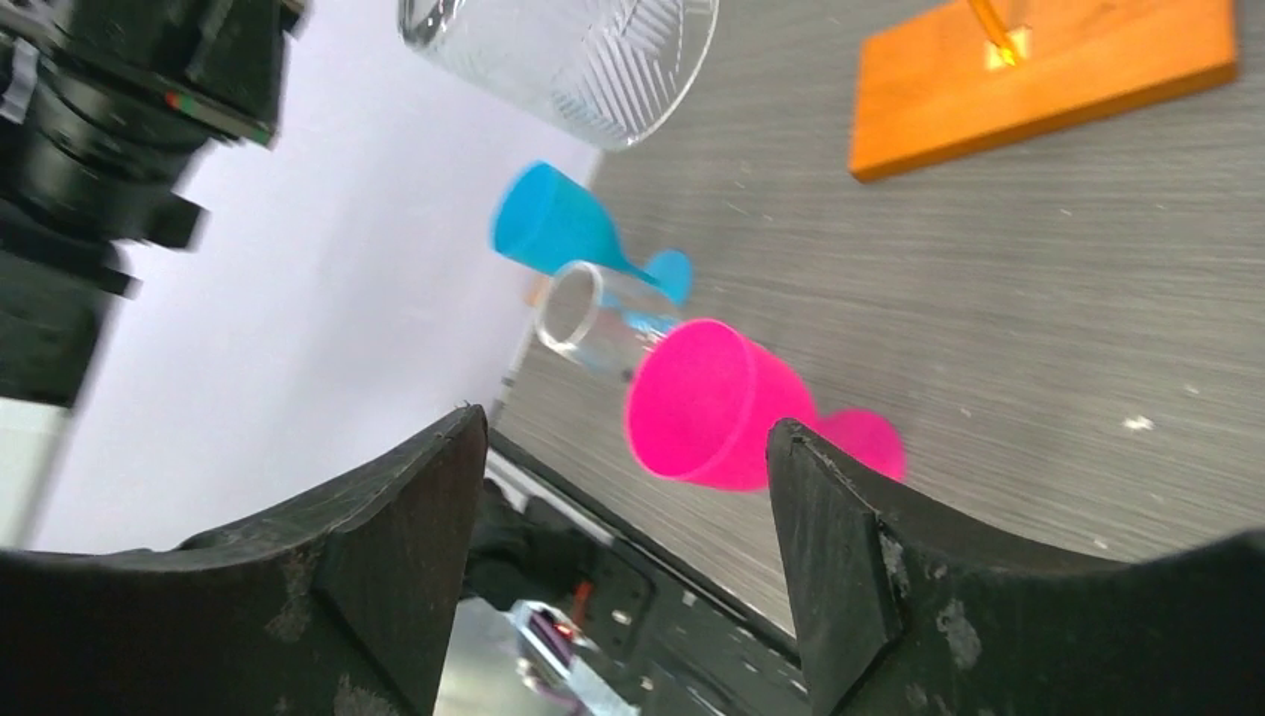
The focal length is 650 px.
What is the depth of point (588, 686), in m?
0.527
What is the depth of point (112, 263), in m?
0.280
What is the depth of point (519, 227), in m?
0.557
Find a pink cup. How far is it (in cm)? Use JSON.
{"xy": [713, 391], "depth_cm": 36.7}
